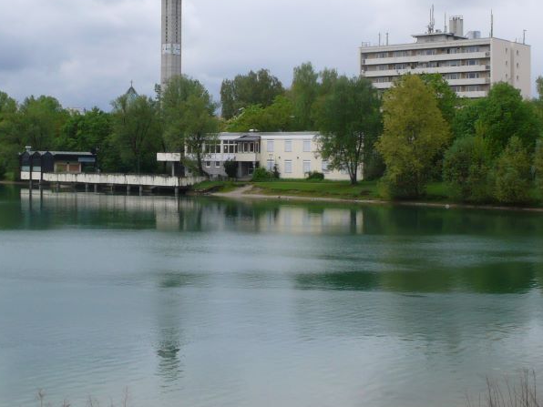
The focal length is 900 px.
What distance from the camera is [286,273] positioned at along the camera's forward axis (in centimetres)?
3362

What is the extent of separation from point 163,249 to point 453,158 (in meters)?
32.2

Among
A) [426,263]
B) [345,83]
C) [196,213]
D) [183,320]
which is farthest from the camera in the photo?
[345,83]

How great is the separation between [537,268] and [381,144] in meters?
33.4

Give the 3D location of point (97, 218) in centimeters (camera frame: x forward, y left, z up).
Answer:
(5681, 1116, -96)

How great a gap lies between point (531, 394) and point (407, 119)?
2083 inches

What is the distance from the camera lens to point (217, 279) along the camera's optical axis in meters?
32.0

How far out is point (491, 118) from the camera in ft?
233

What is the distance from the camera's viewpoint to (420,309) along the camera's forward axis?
27.0 metres

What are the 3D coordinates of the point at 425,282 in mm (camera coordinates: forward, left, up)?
(32130, -5132, -2663)

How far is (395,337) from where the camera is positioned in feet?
75.3

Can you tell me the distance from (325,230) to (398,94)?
22590 mm

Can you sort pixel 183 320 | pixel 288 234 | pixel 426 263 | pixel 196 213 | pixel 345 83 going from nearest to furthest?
pixel 183 320 < pixel 426 263 < pixel 288 234 < pixel 196 213 < pixel 345 83

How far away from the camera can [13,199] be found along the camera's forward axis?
232ft

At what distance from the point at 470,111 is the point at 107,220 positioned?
33272 millimetres

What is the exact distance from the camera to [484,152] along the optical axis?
67.0 meters

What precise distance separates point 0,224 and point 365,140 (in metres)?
35.4

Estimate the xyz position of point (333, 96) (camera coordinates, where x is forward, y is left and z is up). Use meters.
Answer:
(73.83, -4.93, 8.67)

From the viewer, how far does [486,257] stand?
39441 mm

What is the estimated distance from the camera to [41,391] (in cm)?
1667

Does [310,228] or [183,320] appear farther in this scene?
[310,228]

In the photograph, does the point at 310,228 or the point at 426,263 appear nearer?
the point at 426,263
